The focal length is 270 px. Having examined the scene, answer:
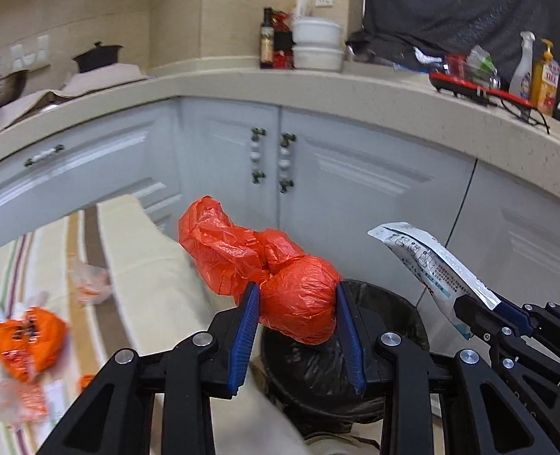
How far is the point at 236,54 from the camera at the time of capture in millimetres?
786

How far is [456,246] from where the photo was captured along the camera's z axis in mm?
326

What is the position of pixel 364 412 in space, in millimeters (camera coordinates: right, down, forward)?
(106, 244, 274)

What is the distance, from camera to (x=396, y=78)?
0.699m

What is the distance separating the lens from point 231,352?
0.248 feet

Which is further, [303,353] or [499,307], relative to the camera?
[303,353]

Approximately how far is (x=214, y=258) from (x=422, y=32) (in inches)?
38.51

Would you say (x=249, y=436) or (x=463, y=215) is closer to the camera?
(x=249, y=436)

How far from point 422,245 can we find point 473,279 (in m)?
0.048

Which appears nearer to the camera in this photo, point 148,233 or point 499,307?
point 499,307

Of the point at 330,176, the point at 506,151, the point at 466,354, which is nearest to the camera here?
the point at 466,354

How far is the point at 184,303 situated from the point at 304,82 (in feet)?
1.109

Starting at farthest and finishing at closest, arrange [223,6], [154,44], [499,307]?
[154,44] → [223,6] → [499,307]

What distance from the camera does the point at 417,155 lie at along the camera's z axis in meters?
0.317

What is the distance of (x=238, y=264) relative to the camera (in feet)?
0.408

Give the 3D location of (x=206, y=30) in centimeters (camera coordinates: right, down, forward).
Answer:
(-25.1, -63.3, 66.0)

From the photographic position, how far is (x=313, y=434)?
1.072ft

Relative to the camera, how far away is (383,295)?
450 mm

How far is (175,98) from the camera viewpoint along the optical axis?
655 millimetres

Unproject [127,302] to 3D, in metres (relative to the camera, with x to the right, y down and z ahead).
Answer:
(-0.148, 0.072, 0.219)

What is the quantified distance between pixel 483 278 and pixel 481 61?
63.7 cm

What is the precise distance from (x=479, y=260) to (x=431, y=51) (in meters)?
0.704

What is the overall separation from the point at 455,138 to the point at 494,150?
4.9 cm
